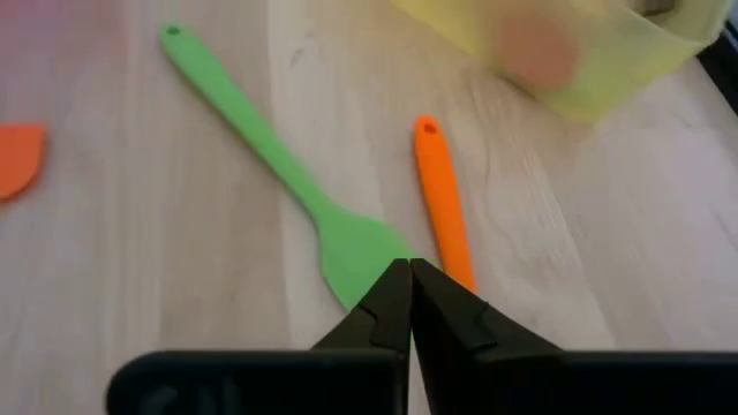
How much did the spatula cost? I can't tell its price from the photo.
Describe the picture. A black gripper is above a light wooden surface with a green spatula, an orange-handled utensil, another orange piece at the left and a translucent yellow container.
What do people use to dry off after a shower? A towel
Along the viewing direction, how far away is pixel (171,294)? 5.6 in
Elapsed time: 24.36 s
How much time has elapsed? 24.36 s
Need depth of the green spatula at (288,185) from the camera. 6.6 in
